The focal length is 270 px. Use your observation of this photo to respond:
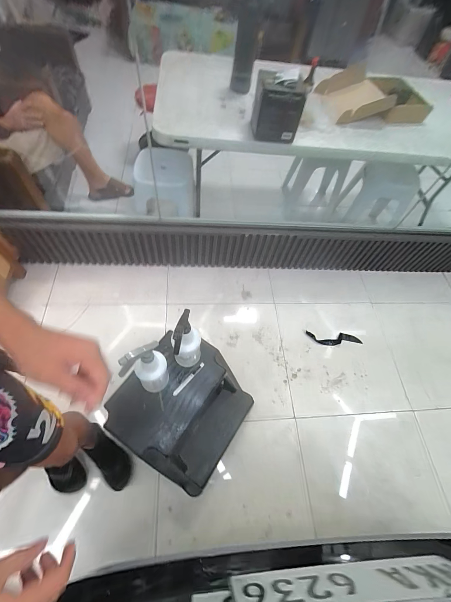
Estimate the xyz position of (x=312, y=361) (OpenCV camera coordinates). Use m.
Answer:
(0.447, 0.307, 1.358)

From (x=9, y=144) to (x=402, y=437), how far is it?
7.551 feet

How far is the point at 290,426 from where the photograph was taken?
119.8 cm

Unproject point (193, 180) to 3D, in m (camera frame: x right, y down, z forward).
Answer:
(-0.175, -0.654, 1.439)

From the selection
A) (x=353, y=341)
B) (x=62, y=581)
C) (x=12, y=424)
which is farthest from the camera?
(x=353, y=341)

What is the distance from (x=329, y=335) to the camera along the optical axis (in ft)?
4.703

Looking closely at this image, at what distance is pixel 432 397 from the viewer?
1.368 m

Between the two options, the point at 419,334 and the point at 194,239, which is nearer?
the point at 194,239

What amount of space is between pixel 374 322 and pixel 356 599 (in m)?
1.366

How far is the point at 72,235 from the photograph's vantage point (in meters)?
1.354

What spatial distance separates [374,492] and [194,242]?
1349 mm

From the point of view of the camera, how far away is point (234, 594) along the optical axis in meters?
0.397

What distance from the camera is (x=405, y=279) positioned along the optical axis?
5.575 ft

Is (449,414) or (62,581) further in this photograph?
(449,414)

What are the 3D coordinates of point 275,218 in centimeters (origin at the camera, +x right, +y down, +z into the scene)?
(35.1, -58.1, 186.1)

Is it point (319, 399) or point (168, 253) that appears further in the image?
point (168, 253)

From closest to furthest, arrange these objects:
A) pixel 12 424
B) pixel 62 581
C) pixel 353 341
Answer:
pixel 62 581, pixel 12 424, pixel 353 341

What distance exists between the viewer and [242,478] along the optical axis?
1112mm

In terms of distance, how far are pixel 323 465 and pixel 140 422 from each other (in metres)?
0.816

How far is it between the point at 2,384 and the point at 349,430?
128.2 cm

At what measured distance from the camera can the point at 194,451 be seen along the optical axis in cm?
94.5

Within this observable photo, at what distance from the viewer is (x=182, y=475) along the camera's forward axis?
922 millimetres

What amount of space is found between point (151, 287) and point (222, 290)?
401mm
